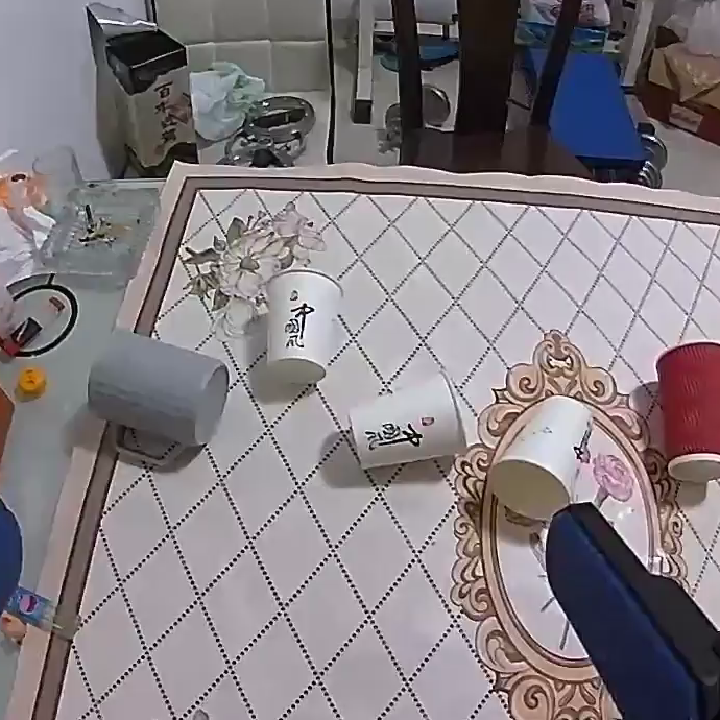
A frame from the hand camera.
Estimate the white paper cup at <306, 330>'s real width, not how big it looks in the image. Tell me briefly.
Best guess: 6.5 cm.

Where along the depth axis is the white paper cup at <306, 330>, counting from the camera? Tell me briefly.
55.9 cm.

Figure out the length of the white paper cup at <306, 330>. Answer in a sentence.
My estimate is 10.3 cm.

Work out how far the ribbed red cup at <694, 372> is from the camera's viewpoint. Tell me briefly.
47.7 cm, roughly.

